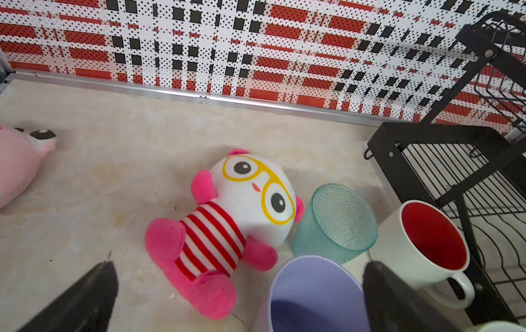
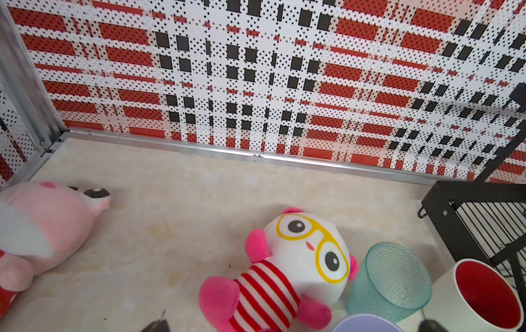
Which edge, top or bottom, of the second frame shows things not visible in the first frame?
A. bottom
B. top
B. top
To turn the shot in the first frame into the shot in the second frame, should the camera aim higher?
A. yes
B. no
A. yes
